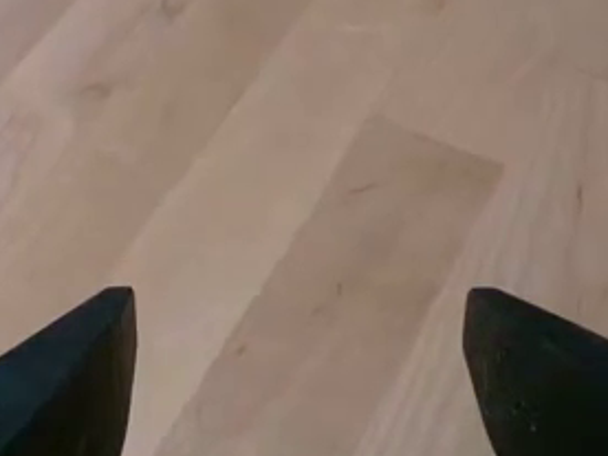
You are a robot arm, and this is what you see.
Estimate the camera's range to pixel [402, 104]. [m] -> 0.253 m
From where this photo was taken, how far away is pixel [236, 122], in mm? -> 256 mm
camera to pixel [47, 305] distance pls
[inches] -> 8.9 in
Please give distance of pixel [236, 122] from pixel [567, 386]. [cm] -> 19.0 cm
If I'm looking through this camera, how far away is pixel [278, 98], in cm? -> 25.9 cm
